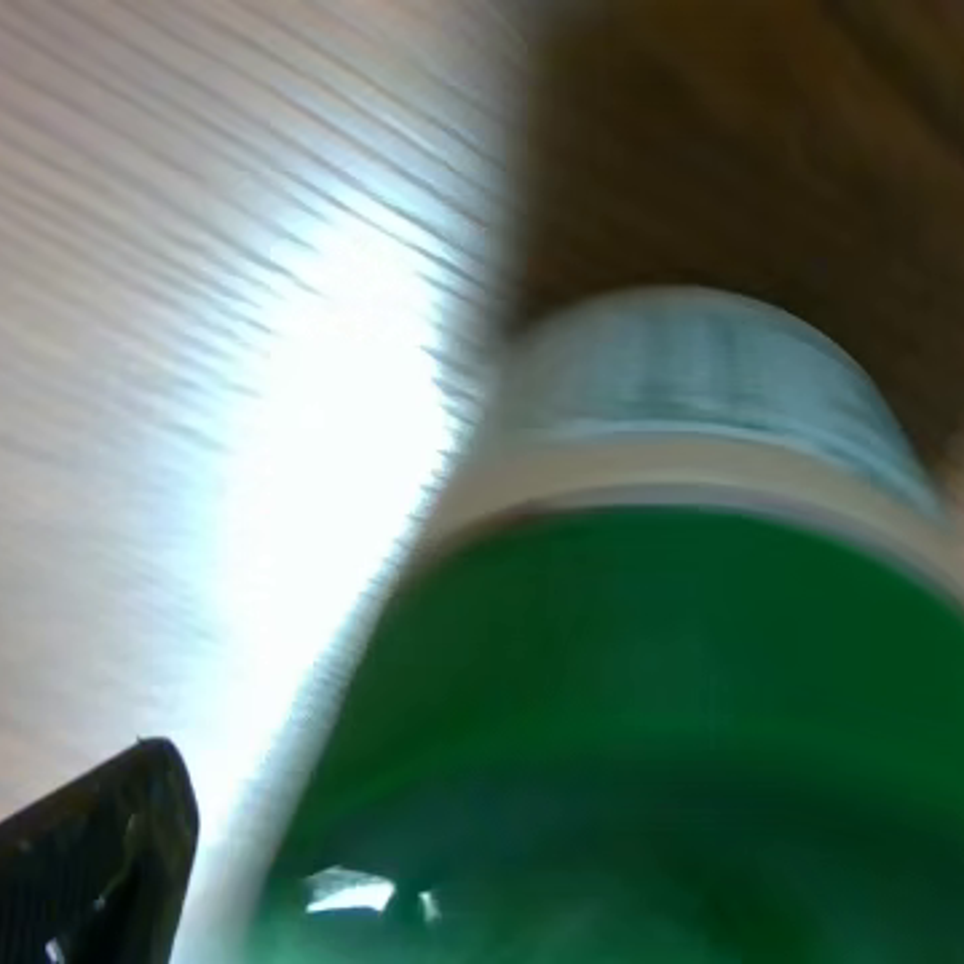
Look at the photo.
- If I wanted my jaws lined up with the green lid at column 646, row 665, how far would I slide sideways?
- 0.4 centimetres to the right
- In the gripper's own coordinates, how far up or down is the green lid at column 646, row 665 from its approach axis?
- 3.0 centimetres up
